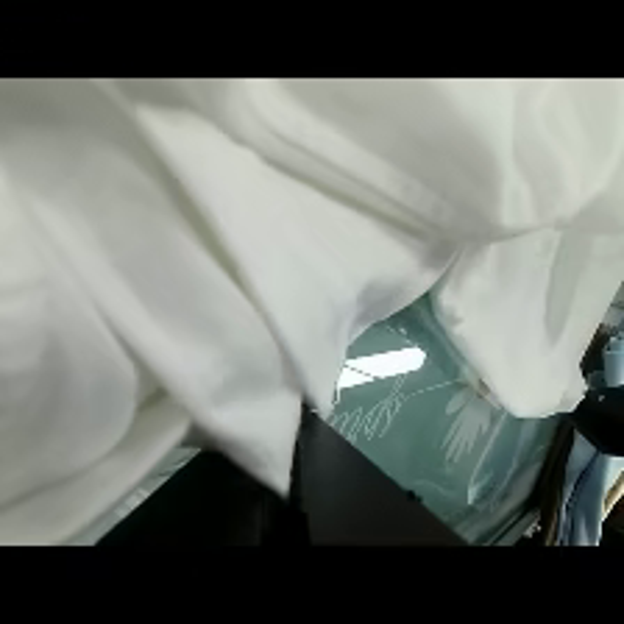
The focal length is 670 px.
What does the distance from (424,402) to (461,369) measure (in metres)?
0.037

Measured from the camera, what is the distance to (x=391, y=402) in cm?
28.9

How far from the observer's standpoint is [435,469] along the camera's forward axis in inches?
14.92

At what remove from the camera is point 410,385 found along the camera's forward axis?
0.301m

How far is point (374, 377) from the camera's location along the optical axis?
0.266 metres

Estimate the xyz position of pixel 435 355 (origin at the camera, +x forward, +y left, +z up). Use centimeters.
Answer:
(31.1, -6.7, -1.5)

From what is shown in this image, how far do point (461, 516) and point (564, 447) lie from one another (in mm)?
273

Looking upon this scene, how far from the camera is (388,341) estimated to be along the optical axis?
26.2 cm

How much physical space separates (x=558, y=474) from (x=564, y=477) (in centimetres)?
1.8

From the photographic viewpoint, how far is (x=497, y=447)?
18.88 inches

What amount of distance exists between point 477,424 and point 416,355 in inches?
5.80

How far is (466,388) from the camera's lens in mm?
370

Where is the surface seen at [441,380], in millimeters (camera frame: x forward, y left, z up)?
(330, -74, -28)

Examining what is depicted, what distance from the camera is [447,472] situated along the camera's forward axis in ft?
1.309

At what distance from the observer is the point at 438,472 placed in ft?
1.264

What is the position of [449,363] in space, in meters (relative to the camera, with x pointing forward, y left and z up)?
(0.330, -0.078, -0.020)
